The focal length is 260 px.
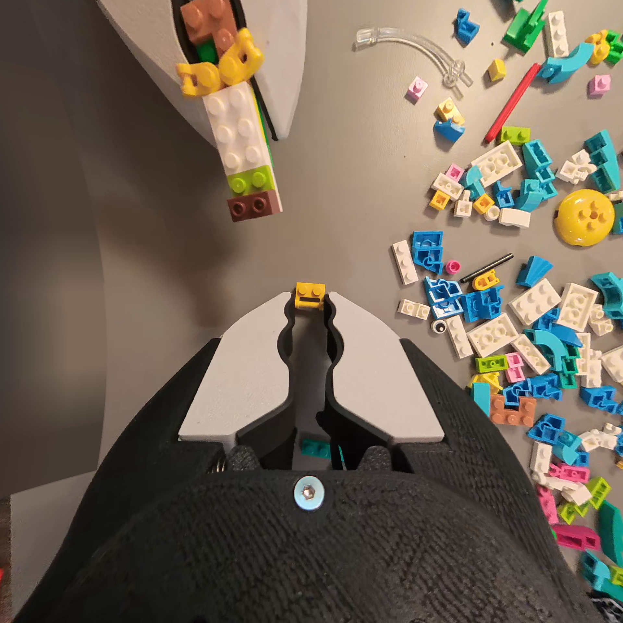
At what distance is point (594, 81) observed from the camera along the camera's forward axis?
5.72 inches

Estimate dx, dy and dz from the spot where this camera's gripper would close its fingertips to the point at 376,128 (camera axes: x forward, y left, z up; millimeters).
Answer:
(5, -37, 94)

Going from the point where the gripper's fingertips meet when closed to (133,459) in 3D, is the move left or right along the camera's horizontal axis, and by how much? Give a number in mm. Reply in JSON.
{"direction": "left", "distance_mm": 39}

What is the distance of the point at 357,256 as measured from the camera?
151 mm

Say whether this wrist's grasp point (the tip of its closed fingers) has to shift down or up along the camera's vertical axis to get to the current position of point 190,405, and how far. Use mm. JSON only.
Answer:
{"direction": "down", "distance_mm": 35}

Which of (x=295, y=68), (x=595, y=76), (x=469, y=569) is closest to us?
(x=469, y=569)

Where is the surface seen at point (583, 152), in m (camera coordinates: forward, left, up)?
(0.146, -0.152, 0.089)

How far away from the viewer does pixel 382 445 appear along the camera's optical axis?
0.206 ft

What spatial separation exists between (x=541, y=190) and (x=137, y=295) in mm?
236

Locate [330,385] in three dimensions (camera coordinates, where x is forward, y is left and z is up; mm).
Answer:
(76, -5, -21)

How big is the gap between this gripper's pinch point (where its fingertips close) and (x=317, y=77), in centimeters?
12.2

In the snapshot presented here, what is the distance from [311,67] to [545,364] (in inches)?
8.39

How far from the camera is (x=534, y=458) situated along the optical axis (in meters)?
0.151

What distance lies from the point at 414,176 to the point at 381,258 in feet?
0.164

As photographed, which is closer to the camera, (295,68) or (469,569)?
(469,569)

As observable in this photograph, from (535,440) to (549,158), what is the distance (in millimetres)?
160

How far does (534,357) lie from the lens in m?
0.148

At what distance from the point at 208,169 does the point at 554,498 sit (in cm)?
27.8

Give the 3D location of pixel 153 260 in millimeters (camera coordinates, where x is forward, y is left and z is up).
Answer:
(150, 91, 29)

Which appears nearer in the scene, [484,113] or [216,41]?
[216,41]

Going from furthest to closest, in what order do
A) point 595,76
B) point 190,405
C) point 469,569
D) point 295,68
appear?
point 595,76
point 295,68
point 190,405
point 469,569

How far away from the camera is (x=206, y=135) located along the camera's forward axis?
102 millimetres

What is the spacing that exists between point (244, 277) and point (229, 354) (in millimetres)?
74

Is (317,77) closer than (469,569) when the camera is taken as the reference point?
No

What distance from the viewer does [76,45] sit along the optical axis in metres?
0.146

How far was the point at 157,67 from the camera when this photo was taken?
89mm

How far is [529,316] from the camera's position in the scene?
0.482ft
